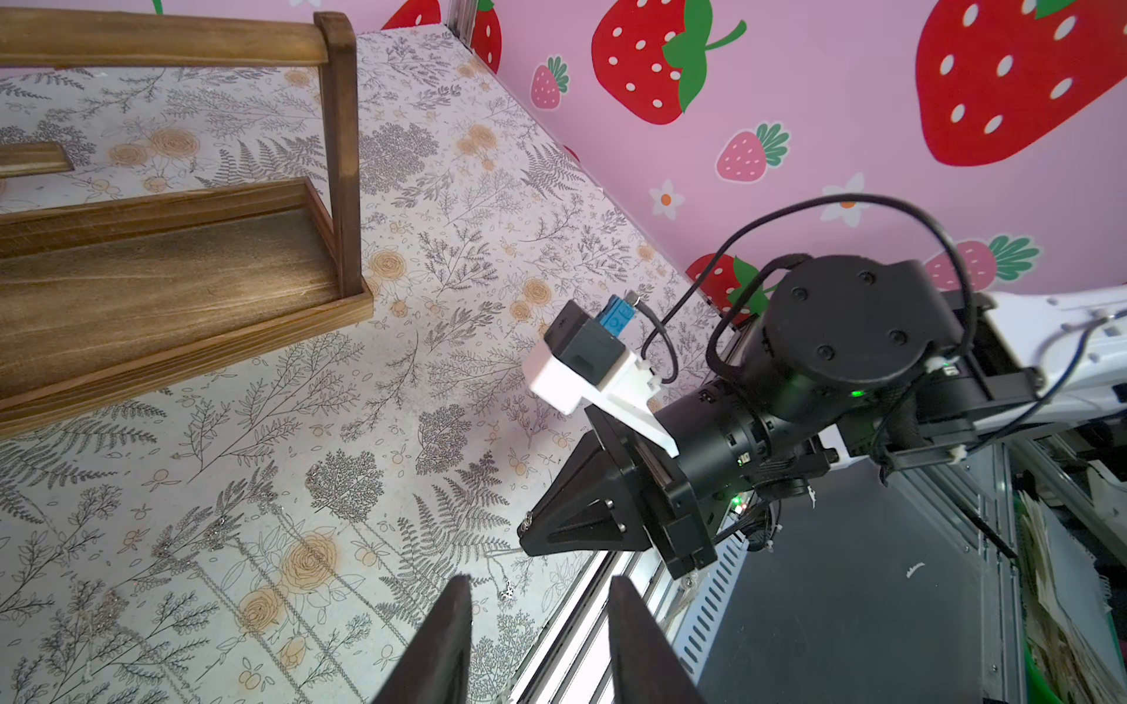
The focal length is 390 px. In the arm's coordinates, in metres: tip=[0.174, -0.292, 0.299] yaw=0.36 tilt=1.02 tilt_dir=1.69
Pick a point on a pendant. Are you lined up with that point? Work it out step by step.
Pendant: pixel (506, 593)
Going straight down, the gripper lands at: (426, 597)
Gap right in the picture ≈ 0.071 m
Gap up in the picture ≈ 0.003 m
Picture right, in the arm's axes = (cos(yaw), sin(yaw)) = (cos(0.36), sin(0.36)) = (0.936, 0.352)
Picture up, in the arm's axes = (-sin(yaw), cos(yaw)) = (-0.352, 0.936)
Move = gap right × picture right + gap up × picture up = 0.071 × (0.936, 0.352) + 0.003 × (-0.352, 0.936) = (0.065, 0.028) m
Goal = tip + move = (0.174, -0.292) + (0.065, 0.028) = (0.239, -0.264) m
Length of the move = √(0.065² + 0.028²) = 0.071 m
Lined up (within 0.02 m)? 0.071 ≥ 0.02, so no
